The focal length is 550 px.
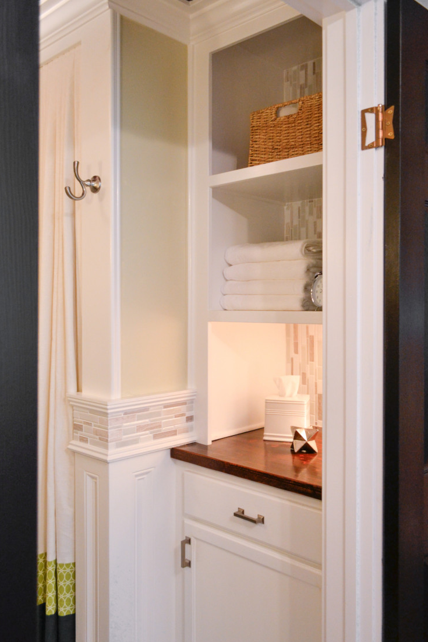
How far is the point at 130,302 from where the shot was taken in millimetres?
1644

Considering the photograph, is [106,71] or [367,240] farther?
[106,71]

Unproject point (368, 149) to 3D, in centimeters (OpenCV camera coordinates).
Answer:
(29, -33, 105)

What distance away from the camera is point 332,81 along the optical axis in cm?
111

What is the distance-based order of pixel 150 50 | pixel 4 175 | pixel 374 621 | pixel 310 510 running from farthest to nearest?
pixel 150 50, pixel 310 510, pixel 374 621, pixel 4 175

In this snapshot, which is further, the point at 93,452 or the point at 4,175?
the point at 93,452

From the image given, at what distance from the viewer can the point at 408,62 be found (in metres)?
1.03

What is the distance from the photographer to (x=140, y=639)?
1.64 m

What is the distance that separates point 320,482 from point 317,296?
50 cm

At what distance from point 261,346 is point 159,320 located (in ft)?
1.37

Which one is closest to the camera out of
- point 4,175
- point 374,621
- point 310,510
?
point 4,175

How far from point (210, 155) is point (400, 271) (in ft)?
3.02

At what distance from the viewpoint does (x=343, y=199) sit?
1085 millimetres

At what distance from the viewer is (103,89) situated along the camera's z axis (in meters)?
1.60

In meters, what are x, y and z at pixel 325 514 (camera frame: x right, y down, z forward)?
(0.23, 0.39, 1.12)

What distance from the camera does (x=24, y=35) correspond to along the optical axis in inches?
20.7

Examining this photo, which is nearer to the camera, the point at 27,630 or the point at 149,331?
the point at 27,630

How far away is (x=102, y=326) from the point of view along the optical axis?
162 cm

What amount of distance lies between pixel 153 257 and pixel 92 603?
1054 millimetres

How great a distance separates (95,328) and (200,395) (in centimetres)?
40

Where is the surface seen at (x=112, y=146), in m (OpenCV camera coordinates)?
(-0.29, -0.50, 1.58)

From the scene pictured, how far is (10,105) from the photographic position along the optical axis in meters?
0.52

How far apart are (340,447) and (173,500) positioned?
818 mm
